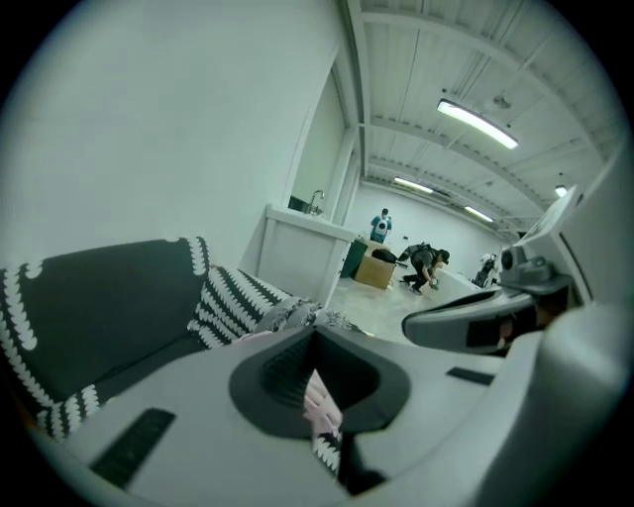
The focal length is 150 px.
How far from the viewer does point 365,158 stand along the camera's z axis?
318.0 centimetres

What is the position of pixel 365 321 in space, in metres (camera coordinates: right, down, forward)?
(0.483, 0.668, 1.350)

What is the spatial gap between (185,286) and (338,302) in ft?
4.658

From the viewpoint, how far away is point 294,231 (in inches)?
31.33

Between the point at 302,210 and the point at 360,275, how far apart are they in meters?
1.290

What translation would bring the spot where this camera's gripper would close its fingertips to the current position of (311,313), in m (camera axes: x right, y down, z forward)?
(-0.019, 0.112, 0.284)

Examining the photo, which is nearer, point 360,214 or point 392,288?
point 392,288

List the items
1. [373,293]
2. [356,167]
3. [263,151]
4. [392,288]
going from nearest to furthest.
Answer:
[263,151], [373,293], [392,288], [356,167]

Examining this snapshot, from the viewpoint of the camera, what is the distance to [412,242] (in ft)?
13.606

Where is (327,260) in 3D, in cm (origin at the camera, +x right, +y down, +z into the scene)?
(6.1, 4.0, 77.3)

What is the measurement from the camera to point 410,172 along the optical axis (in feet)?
10.200

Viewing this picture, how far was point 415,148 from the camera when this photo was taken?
2310mm

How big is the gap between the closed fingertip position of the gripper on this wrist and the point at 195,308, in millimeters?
522

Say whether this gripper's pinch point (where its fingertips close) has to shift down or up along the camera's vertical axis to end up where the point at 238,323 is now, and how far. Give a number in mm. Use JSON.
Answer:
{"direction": "down", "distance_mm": 159}

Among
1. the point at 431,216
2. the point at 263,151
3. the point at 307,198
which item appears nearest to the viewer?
the point at 263,151

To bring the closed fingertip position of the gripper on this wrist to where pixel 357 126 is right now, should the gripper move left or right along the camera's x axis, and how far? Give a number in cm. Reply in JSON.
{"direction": "right", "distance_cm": 69.4}

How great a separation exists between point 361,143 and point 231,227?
129.09 inches

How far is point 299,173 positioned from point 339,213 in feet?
6.569

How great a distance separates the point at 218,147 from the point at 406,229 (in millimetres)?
4887

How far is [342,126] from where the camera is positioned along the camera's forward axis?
191.3cm

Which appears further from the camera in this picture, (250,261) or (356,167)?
(356,167)

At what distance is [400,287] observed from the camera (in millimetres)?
2462

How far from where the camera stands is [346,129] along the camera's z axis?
2088 mm

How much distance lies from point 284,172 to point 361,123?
2.314 meters

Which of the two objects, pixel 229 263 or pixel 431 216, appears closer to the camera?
pixel 229 263

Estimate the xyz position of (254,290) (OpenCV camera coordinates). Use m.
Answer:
(-0.188, 0.115, 0.431)

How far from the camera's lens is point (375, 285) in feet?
7.147
